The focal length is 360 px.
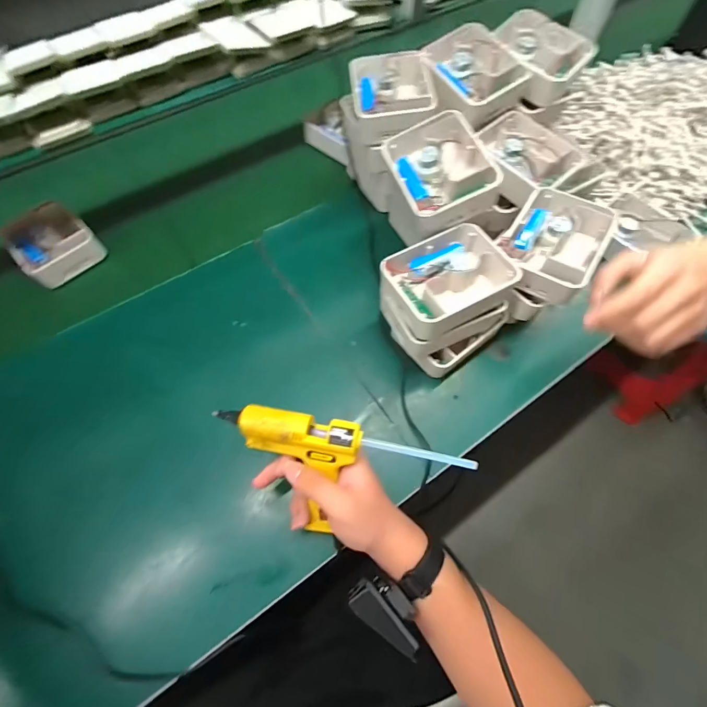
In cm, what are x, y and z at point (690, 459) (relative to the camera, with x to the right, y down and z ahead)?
(100.6, 31.7, 106.1)

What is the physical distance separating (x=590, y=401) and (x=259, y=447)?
1.19 metres

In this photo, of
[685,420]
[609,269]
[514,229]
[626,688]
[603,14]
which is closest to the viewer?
[609,269]

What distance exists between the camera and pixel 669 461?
41.95 inches

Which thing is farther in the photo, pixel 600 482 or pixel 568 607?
pixel 600 482

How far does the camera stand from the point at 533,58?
1.661 feet

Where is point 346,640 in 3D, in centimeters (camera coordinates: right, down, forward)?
(-1.0, 41.5, 51.4)

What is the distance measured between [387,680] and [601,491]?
0.93 meters

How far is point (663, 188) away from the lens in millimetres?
585

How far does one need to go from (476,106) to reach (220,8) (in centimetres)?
79.1

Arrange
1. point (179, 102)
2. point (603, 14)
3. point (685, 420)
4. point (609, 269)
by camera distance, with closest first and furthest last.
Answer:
point (609, 269) → point (603, 14) → point (179, 102) → point (685, 420)

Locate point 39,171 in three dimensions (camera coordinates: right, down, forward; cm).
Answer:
(-60.2, -35.0, 68.2)

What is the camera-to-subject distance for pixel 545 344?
0.48 metres

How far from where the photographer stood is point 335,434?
32.1 centimetres

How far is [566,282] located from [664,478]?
1.07 metres

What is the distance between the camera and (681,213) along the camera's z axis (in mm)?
584

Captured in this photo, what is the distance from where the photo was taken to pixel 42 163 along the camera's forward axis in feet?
2.24

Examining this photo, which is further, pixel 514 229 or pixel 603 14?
pixel 603 14

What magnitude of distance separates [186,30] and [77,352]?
803 mm

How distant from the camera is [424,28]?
93.4cm

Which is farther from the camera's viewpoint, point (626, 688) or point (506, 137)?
point (626, 688)

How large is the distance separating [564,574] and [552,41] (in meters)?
1.24

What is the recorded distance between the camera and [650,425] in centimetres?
107.9
